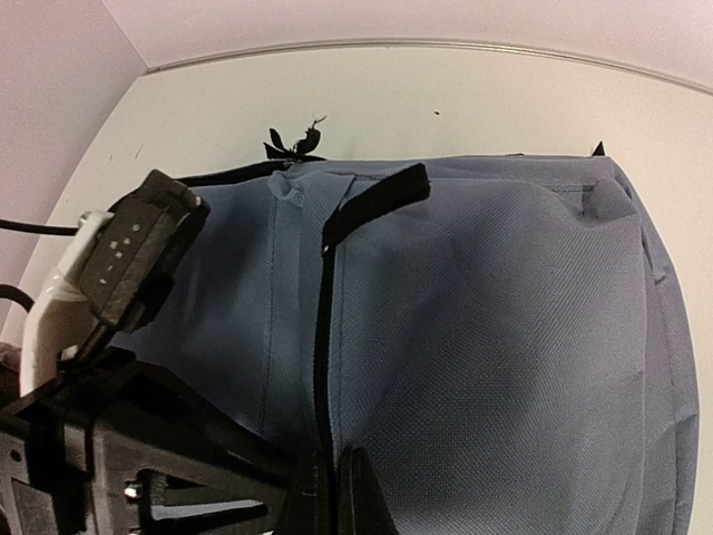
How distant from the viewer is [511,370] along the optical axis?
14.7 centimetres

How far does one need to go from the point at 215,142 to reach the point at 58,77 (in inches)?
13.65

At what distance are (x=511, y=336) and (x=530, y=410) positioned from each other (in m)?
0.03

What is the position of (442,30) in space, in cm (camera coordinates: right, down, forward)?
(12.7, -32.1, 44.1)

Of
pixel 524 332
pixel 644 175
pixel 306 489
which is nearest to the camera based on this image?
pixel 306 489

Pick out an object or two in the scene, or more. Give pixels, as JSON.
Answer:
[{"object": "slate-blue fabric student bag", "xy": [479, 336]}]

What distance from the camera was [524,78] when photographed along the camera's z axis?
0.37 meters

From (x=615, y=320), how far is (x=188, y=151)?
466mm

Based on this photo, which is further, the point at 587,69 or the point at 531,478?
the point at 587,69

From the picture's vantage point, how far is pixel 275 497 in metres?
0.12

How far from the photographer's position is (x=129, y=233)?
104 mm

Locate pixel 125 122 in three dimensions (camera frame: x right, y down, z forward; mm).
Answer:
(-362, -237, 520)

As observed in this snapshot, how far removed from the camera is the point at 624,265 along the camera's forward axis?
0.563 feet

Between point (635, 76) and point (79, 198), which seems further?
point (79, 198)

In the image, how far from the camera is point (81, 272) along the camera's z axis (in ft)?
0.33

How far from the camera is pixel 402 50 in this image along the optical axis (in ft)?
1.41

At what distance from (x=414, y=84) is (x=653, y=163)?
0.27 meters

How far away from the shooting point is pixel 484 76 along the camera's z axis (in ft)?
1.25
